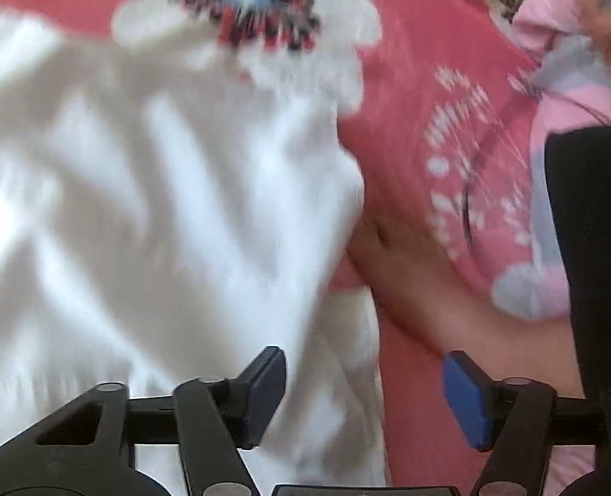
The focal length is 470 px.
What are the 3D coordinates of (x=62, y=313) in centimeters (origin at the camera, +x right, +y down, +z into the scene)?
(-9.8, 2.6, 16.7)

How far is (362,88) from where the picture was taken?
0.345m

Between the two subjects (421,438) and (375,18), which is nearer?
(421,438)

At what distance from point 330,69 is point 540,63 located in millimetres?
349

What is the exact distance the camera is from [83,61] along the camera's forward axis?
0.209m

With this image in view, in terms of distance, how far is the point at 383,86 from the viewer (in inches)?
14.10

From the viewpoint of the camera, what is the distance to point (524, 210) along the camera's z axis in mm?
389

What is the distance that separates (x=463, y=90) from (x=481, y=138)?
0.176ft

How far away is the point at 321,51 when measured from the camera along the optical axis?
33.5 cm

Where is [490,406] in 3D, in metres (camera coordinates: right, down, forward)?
(0.040, 0.036, 0.093)

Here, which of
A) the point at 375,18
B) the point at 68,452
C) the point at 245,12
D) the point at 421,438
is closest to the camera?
the point at 68,452

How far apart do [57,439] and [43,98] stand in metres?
0.174

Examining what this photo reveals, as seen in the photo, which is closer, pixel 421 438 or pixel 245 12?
pixel 421 438

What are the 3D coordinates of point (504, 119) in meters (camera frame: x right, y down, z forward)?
(0.200, -0.133, 0.429)

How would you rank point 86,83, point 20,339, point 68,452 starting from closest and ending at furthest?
1. point 68,452
2. point 20,339
3. point 86,83

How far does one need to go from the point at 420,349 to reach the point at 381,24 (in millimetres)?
289

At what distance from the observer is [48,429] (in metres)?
0.076

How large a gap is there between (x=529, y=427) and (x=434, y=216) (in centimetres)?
28.6

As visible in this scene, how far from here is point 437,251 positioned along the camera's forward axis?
0.341 m

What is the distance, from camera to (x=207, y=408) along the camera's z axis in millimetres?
90

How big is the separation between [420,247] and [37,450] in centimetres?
30.2

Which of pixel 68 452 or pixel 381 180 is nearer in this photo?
pixel 68 452

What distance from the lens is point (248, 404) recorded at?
102 mm
